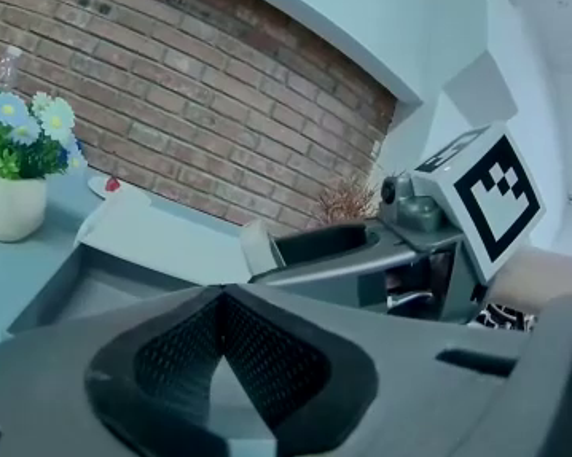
How much distance separates the camera from point (x=341, y=314) (inches)? Leave out the unit.
3.6

Estimate the distance between the camera and point (x=206, y=309). In inches, please. Leave out the unit.
3.6

In terms of depth, which comes first from the camera: point (x=279, y=182) or point (x=121, y=94)?
point (x=121, y=94)

is point (x=242, y=209) further away than 10 in from cam
Return a boolean.
True

need distance point (x=121, y=94) to point (x=161, y=282)
In inches, please. Leave out the unit.
22.2

